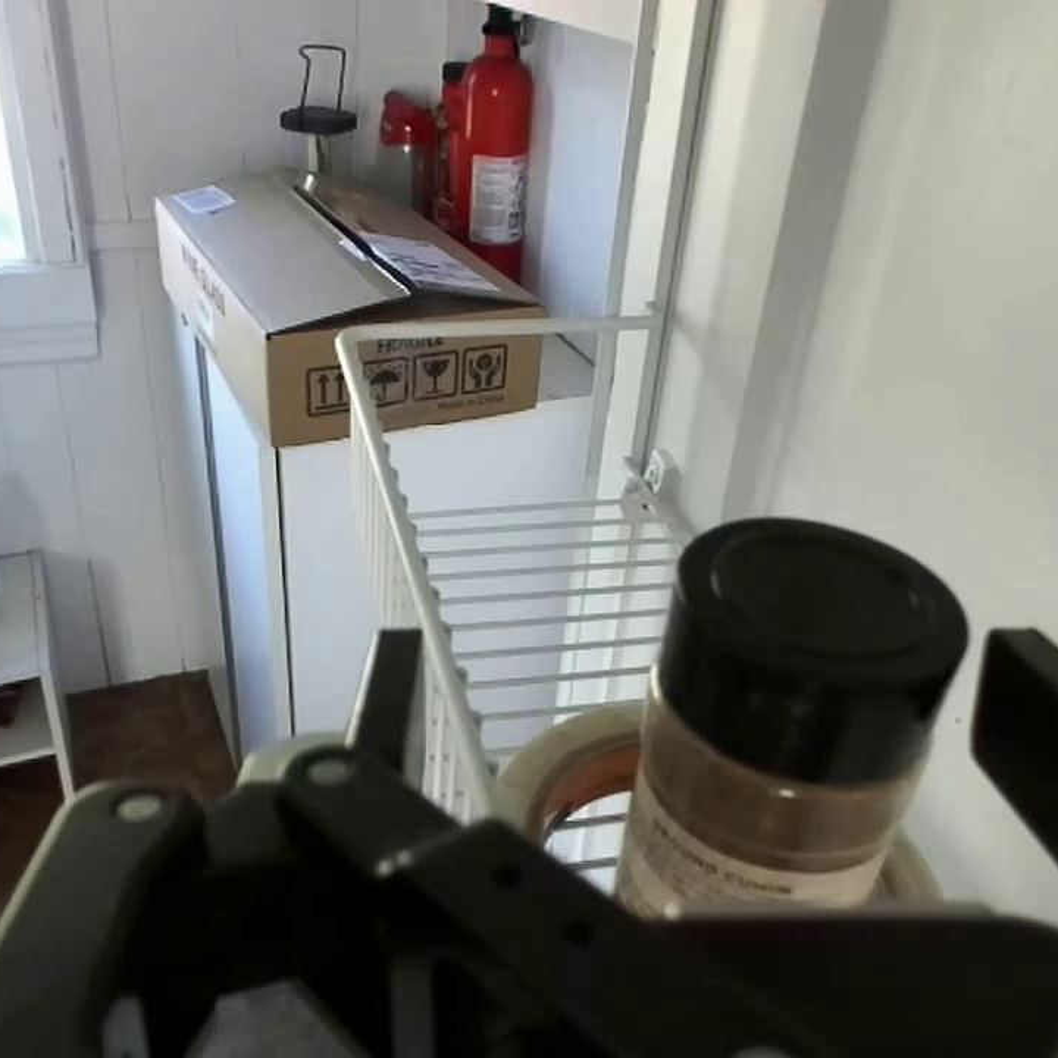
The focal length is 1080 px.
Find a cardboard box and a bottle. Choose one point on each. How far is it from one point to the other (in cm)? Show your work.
Cardboard box: at (297, 259), depth ≈ 102.6 cm
Bottle: at (813, 644), depth ≈ 16.5 cm
Gap across the image ≈ 37.3 cm
Depth gap = 102.6 - 16.5 = 86.1 cm
Straight-line distance = sqrt(gap across the image^2 + depth gap^2) = sqrt(37.3^2 + 86.1^2) = 93.8 cm
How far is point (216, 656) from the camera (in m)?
1.584
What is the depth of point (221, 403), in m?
1.145
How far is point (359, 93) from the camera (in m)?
1.344
